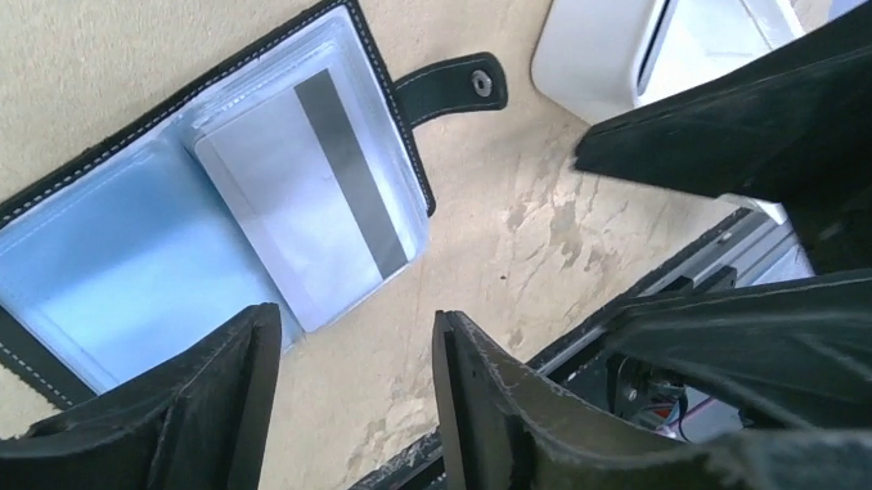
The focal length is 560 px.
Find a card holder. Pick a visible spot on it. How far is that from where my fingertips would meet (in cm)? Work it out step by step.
Where the fingertips would meet: pixel (356, 317), depth ≈ 14.8 cm
Card holder: pixel (250, 199), depth ≈ 17.8 cm
Forward = object depth - fingertip depth = 17.8 - 14.8 = 3.0 cm
Right of the fingertips ≈ -3.6 cm
Down from the fingertips ≈ -3.2 cm
Distance = √(forward² + right² + down²) = √(3.0² + (-3.6)² + (-3.2)²) = 5.7 cm
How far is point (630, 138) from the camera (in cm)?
16.6
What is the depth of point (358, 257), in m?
0.211
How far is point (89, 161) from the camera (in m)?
0.156
